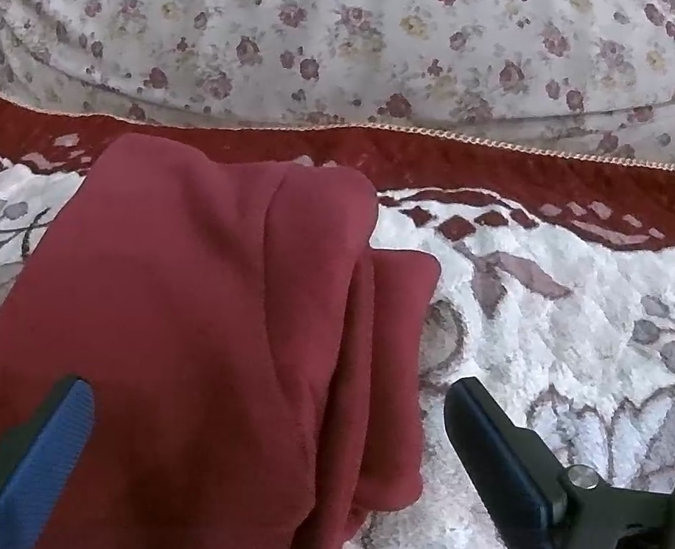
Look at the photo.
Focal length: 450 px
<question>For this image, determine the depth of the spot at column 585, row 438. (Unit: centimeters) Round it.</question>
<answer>19 cm</answer>
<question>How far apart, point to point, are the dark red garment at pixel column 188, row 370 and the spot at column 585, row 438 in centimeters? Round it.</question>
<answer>19 cm</answer>
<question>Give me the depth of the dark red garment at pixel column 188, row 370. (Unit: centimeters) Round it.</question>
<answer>16 cm</answer>
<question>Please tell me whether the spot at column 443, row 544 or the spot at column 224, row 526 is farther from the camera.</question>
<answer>the spot at column 443, row 544</answer>
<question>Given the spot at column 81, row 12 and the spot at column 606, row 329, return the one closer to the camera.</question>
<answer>the spot at column 606, row 329</answer>
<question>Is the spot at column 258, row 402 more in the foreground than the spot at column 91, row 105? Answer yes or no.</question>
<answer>yes</answer>
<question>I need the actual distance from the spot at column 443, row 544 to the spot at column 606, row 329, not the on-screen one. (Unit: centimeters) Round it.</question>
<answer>16 cm</answer>
